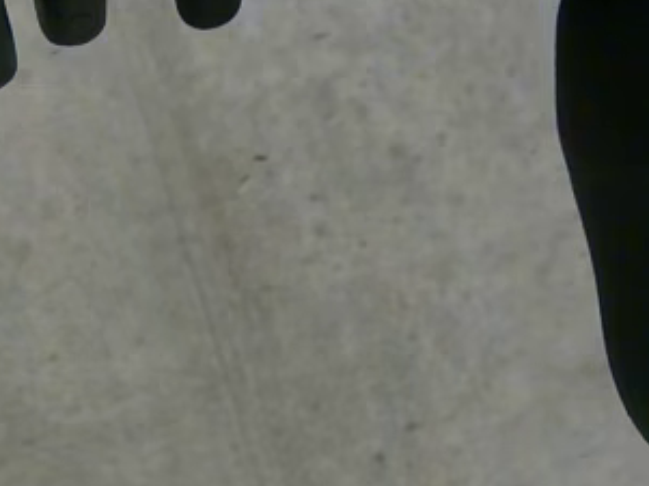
Prompt: How far back from the lens is point (283, 430)? (in centimetres) Roughly is fine. Say it as you would aloud.
Response: sixty-nine centimetres

Prompt: How far back from the lens is point (54, 430)? (in centimetres) Roughly is fine. Say it as you would aloud.
Response: sixty-two centimetres

Prompt: How far back from the lens is point (188, 439)? (in centimetres) Roughly is fine. Say it as you would aloud.
Response: sixty-six centimetres

Prompt: How far back from the lens is point (29, 420)? (in centimetres) Roughly is fine. Say it as you would aloud.
Response: sixty-two centimetres

Prompt: How far back from the lens is point (268, 243)? (in centimetres) Roughly is fine. Say it as you would aloud.
Response: seventy-one centimetres

